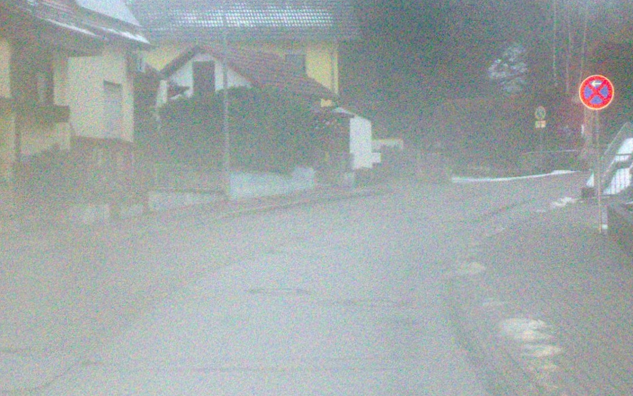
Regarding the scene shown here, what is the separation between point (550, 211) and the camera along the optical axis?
34175 mm

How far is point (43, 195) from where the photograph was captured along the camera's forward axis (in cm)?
3977

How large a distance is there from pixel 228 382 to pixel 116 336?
11.2 ft

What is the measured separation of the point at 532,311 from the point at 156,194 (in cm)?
2665

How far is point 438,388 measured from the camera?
1367 centimetres

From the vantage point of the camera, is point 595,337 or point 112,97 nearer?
point 595,337

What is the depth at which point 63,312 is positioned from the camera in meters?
19.8

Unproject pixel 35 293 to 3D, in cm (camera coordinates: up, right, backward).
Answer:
(-106, -316, -2185)

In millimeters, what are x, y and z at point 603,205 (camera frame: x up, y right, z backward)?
(-129, 4978, -34203)

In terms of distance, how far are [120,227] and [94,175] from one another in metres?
1.32

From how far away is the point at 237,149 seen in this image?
51598 mm

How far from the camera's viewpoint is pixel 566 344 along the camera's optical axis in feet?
49.5

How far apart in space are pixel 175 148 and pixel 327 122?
31.7 feet

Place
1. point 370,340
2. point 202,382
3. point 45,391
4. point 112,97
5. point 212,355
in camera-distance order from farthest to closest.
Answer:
point 112,97 > point 370,340 > point 212,355 > point 202,382 > point 45,391

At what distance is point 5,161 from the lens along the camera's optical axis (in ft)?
113

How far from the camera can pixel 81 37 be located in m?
42.4

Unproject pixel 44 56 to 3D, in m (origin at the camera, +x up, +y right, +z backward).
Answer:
(3.07, -5.94, -42.46)

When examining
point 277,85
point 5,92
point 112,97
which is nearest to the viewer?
point 5,92

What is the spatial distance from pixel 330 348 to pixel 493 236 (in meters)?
18.2

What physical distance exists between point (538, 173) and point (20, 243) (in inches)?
367

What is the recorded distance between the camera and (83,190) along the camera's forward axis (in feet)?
132

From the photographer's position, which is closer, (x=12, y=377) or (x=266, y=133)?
(x=12, y=377)

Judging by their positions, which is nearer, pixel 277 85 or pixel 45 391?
pixel 45 391
